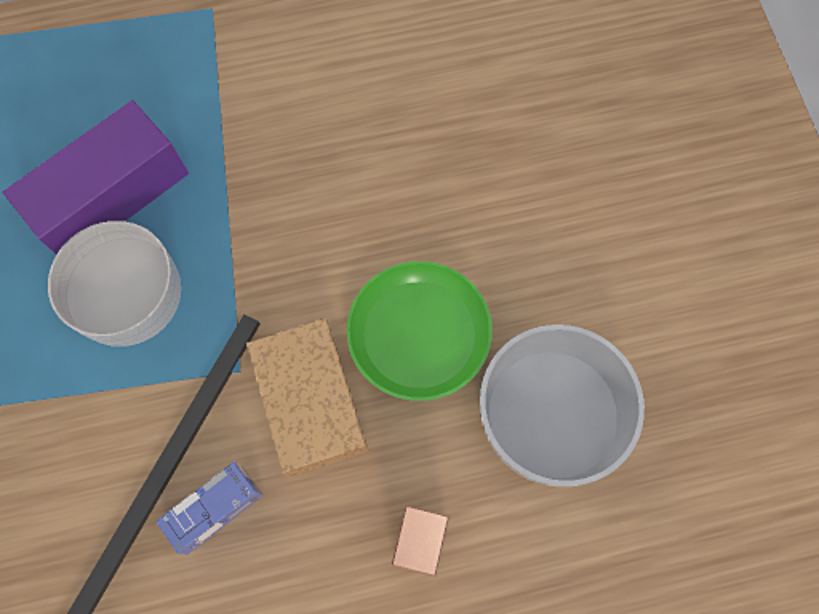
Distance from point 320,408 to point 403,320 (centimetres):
8.0
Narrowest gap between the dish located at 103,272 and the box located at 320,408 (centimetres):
5.6
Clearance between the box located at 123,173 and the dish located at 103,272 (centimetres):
0.4
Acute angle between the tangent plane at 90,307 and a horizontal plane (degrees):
0
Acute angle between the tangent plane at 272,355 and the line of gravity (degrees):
90
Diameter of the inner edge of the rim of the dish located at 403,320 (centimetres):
8.5
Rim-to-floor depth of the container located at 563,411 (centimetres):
3.4
